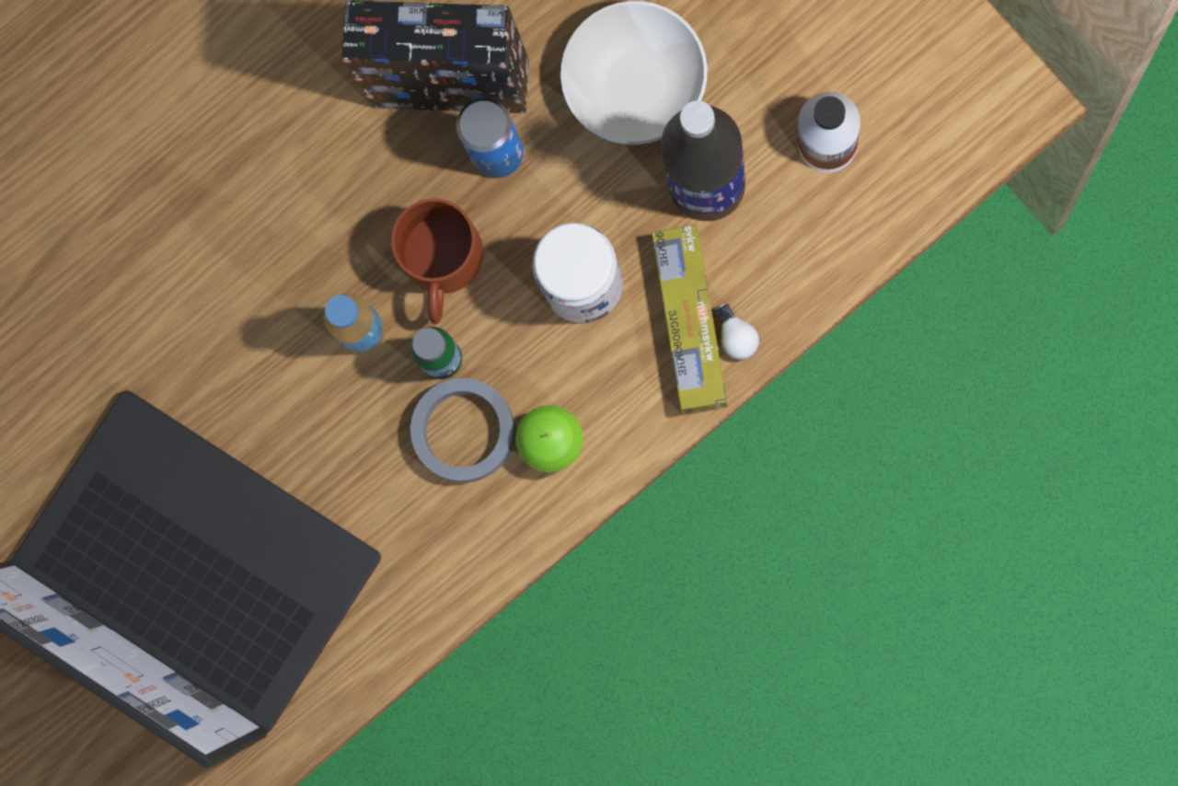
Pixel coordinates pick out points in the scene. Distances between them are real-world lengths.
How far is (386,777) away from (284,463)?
2.859 ft

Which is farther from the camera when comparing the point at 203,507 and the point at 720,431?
the point at 720,431

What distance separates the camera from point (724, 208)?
274.8 cm

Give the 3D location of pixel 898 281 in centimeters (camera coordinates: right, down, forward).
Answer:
(39.7, -14.3, 358.7)

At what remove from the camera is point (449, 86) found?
2.715 meters

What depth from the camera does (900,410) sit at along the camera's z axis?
356.7 centimetres

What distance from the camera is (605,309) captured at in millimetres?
2752

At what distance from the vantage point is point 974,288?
357.9 centimetres

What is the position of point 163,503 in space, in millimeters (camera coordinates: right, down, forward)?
(-423, 110, 2784)

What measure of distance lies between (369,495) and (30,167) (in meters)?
0.486

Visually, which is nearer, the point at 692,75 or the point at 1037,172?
the point at 692,75

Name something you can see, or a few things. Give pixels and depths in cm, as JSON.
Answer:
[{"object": "box", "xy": [689, 319], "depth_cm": 274.1}, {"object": "bottle", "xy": [828, 132], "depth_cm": 267.0}]

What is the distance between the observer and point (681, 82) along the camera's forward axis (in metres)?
2.801

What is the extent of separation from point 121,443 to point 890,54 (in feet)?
2.824

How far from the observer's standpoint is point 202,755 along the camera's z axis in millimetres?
2563

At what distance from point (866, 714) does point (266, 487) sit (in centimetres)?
104.7

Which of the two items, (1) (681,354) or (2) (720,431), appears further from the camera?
(2) (720,431)

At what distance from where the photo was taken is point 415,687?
3567 millimetres
